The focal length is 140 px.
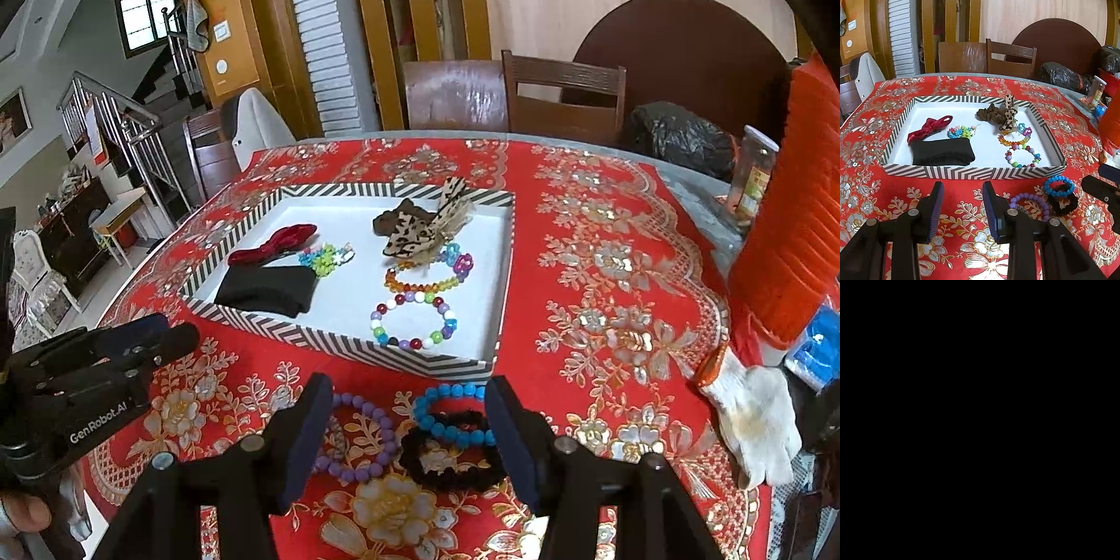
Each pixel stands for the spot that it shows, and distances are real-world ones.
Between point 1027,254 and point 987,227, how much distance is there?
0.151 m

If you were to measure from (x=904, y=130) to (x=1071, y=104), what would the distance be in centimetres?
63.3

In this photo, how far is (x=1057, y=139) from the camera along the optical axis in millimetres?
339

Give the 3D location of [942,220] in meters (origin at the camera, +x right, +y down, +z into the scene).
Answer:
(-0.051, 0.114, 0.175)

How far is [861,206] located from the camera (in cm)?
15.6

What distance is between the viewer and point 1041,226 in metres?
0.065

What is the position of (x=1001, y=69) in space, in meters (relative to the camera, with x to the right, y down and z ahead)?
(0.165, -0.506, 0.932)

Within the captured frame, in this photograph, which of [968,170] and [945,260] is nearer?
[945,260]

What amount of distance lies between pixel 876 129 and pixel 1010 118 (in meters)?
0.325

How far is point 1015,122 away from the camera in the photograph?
12.60 inches

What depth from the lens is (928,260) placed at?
127 mm

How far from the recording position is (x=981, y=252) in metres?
0.146

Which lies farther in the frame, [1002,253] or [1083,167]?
[1083,167]

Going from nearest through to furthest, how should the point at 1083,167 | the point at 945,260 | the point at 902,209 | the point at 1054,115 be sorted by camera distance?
the point at 945,260 → the point at 902,209 → the point at 1083,167 → the point at 1054,115

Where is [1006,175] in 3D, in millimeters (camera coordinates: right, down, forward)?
(45, 58, 225)

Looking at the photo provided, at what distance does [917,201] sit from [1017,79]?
66.8 cm

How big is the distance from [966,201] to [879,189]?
0.152 meters

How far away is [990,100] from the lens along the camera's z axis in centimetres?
37.8

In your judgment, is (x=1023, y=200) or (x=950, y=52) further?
(x=950, y=52)

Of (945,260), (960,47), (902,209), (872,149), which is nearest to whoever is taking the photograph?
(945,260)

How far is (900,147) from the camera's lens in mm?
258

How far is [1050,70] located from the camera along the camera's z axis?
2.559 ft

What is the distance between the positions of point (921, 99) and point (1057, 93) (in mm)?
599
